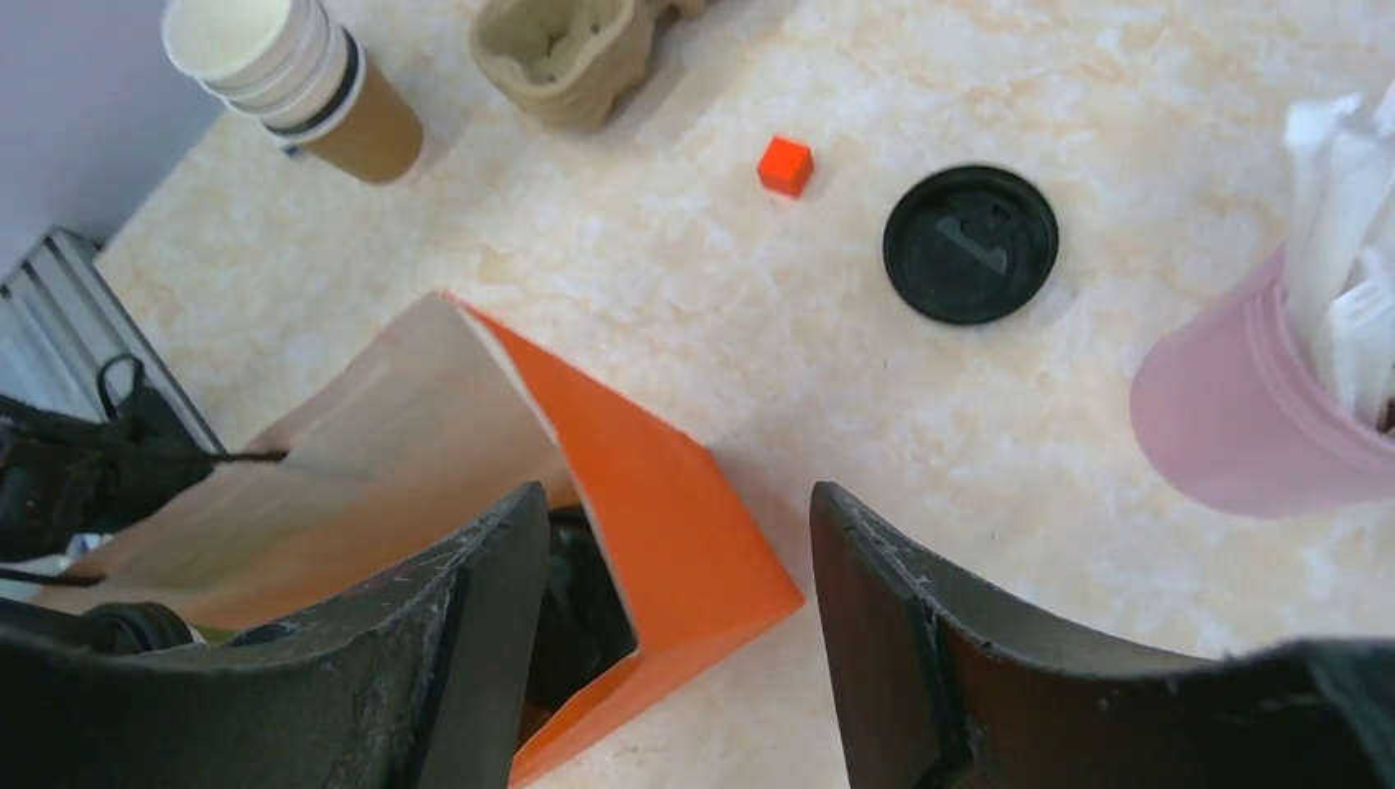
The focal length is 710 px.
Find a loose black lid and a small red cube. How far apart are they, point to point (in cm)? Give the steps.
Loose black lid: pixel (969, 240), depth ≈ 40.8 cm
Small red cube: pixel (785, 166), depth ≈ 43.6 cm
Difference in the image plane ≈ 11.5 cm
Depth difference = 43.6 − 40.8 = 2.8 cm
Distance = √(difference in the image plane² + depth difference²) = √(11.5² + 2.8²) = 11.8 cm
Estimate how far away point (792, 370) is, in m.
0.434
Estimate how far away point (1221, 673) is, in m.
0.040
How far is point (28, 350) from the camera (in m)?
0.611
